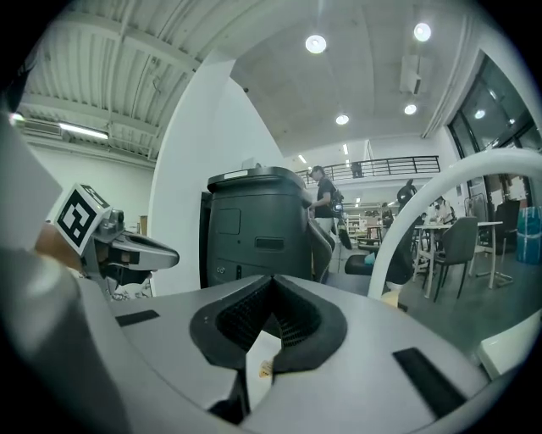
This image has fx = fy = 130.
Looking through the camera, pixel column 176, row 169 is about 20.8 inches away.
Looking through the camera, pixel column 334, row 151 is about 205.6 inches away.
Looking through the camera, pixel column 180, row 190 is about 21.7 inches away.
Looking through the camera, pixel column 188, row 156 is about 22.7 inches away.
Looking through the camera, pixel column 166, row 228 is about 19.2 inches away.
Looking through the camera, pixel column 318, row 247 is about 23.7 inches away.
